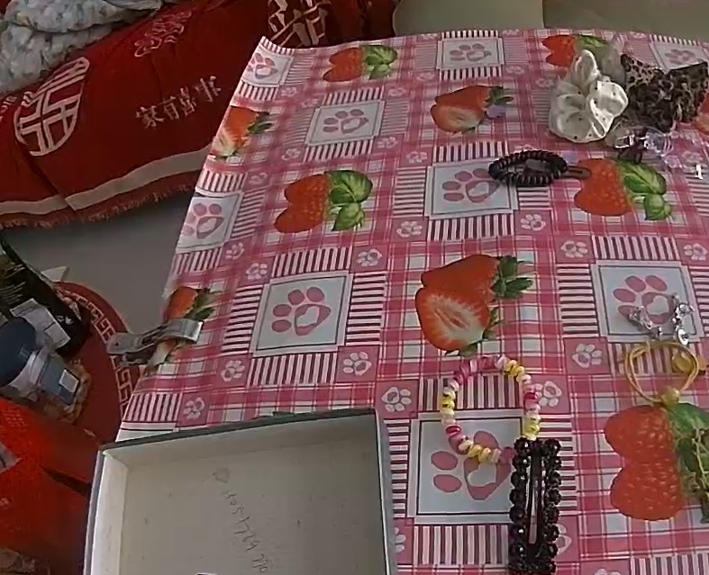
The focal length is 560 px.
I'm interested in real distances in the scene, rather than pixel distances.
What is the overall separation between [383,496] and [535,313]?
16.9cm

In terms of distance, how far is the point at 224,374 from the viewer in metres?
0.410

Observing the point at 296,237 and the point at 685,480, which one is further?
the point at 296,237

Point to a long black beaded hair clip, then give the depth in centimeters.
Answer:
(532, 495), 28.3 centimeters

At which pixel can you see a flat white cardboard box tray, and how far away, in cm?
(165, 453), 36.0 cm

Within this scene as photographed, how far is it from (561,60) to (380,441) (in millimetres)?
486

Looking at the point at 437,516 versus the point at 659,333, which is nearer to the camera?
the point at 437,516

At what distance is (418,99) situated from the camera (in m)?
0.566

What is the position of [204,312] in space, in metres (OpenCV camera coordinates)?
(-0.127, 0.017, 0.458)

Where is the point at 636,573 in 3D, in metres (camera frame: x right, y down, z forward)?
(0.156, 0.157, 0.250)

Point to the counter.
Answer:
(317, 229)

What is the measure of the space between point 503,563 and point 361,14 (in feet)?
3.294

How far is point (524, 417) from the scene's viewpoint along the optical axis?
0.323 meters

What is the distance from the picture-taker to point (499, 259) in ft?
1.332

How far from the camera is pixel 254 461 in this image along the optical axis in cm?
35.0

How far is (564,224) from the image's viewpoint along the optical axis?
41.4cm

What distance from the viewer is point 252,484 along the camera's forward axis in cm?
34.1

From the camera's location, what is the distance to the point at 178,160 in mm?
1308

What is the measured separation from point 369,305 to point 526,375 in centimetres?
12.9

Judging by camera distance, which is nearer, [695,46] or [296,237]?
[296,237]
